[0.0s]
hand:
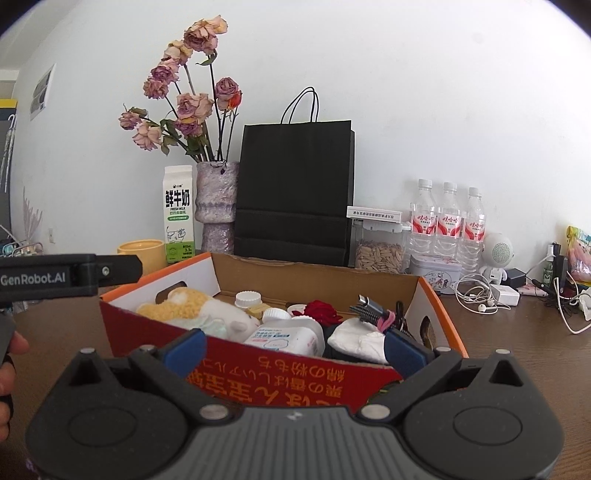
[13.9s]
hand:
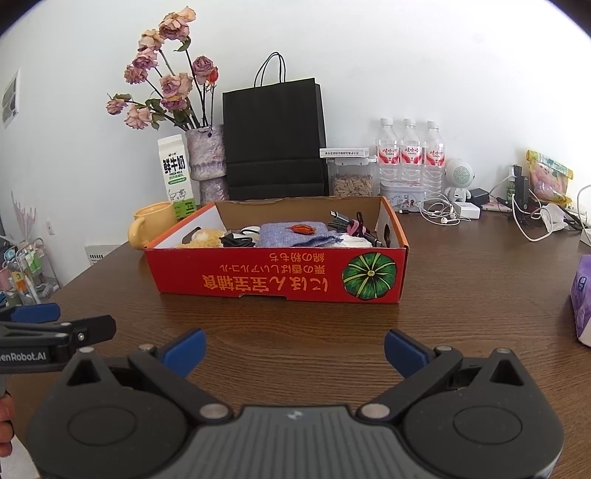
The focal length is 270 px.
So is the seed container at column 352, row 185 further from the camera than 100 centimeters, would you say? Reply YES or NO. NO
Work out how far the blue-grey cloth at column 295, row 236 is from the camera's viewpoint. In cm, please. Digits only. 33.3
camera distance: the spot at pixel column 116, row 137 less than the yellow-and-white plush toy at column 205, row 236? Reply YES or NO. NO
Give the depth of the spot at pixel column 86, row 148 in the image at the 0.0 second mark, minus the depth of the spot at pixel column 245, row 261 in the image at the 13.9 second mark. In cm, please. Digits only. 58.3
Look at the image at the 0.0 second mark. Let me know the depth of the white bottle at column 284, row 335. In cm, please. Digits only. 23.0
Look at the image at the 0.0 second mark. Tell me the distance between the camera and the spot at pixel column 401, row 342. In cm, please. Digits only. 10.6
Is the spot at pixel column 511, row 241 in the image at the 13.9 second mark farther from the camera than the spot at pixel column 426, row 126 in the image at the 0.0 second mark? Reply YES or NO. NO
